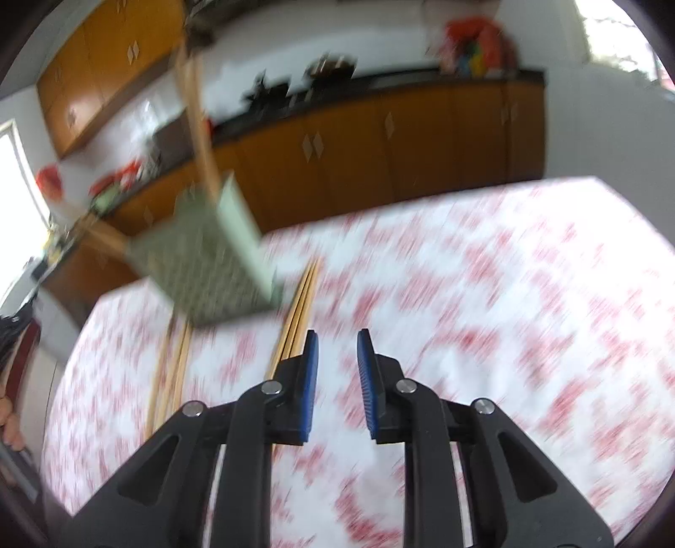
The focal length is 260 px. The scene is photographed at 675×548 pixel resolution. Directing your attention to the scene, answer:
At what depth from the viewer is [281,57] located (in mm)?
1266

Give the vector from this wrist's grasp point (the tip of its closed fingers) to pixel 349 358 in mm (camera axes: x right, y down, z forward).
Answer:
(10, 38, 94)

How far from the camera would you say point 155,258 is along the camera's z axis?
8.27 inches

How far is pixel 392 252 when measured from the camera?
31.4cm

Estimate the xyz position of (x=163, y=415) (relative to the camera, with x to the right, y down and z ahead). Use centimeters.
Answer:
(-19.3, 15.6, 21.0)

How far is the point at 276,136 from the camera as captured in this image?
1.173 metres

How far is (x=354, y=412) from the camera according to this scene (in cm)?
18.4

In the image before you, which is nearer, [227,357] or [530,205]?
[227,357]

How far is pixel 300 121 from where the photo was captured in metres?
1.132

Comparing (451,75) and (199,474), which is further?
(451,75)

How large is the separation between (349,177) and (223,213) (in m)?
1.263

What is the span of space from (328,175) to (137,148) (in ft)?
5.348

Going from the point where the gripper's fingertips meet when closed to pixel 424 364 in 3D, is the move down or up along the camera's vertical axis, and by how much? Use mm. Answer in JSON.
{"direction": "down", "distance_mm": 38}

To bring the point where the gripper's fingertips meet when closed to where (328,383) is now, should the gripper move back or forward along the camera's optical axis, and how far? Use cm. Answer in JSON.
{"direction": "forward", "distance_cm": 8.0}

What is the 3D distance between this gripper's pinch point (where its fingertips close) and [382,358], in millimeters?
37

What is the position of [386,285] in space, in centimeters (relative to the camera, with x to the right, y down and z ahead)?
(5.4, 1.1, 27.8)

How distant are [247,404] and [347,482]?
0.135 metres

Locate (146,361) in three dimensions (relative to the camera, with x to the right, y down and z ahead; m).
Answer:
(-0.267, 0.122, 0.278)

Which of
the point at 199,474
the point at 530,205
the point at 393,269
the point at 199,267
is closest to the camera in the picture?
the point at 199,474

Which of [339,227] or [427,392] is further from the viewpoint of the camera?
[339,227]

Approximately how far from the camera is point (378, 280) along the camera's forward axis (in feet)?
0.940

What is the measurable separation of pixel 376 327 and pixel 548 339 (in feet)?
0.555

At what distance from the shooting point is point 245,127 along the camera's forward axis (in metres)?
1.128

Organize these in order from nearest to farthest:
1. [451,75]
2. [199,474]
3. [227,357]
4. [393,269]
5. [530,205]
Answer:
[199,474], [227,357], [393,269], [530,205], [451,75]

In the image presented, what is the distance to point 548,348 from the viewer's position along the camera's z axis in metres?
0.164

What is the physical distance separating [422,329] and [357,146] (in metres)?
1.247

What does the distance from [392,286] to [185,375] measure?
25.8 cm
